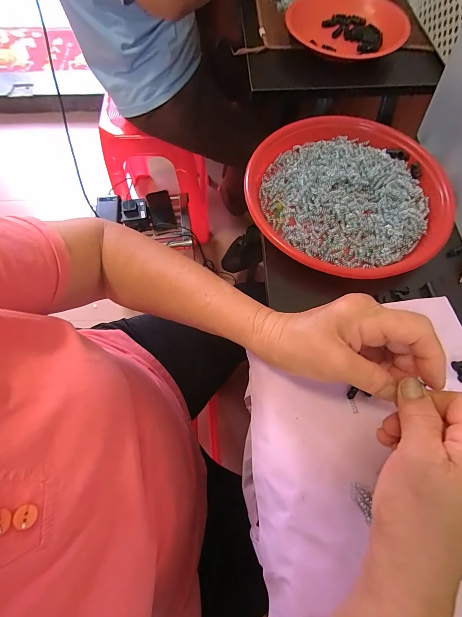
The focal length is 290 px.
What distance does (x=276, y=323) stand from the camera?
24.2cm

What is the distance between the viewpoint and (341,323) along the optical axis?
204 millimetres

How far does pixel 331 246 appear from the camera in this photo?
1.108 feet

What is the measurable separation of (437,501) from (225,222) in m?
1.20

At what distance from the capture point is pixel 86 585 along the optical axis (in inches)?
6.58

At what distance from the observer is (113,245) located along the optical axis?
0.959ft

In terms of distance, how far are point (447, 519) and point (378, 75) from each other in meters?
0.68

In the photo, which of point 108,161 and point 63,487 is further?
point 108,161

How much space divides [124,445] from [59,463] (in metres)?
0.05

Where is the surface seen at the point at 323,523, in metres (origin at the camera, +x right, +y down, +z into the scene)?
(0.074, 0.174, 0.230)

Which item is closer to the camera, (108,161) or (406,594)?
(406,594)

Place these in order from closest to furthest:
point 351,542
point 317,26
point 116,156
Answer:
point 351,542
point 317,26
point 116,156

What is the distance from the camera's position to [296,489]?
241 mm

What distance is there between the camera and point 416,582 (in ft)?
0.50

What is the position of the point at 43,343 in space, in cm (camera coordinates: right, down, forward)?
(-14.3, 2.7, 21.1)

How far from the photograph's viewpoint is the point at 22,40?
172.9cm

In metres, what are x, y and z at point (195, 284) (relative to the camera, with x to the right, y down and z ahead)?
(-0.035, -0.022, 0.275)

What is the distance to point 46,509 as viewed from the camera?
17.0 centimetres

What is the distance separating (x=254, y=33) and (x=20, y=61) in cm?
203.6

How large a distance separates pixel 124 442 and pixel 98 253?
179 millimetres

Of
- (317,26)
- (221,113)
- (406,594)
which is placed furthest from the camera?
(221,113)

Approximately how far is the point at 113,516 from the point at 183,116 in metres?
0.81

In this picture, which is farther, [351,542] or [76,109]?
[76,109]
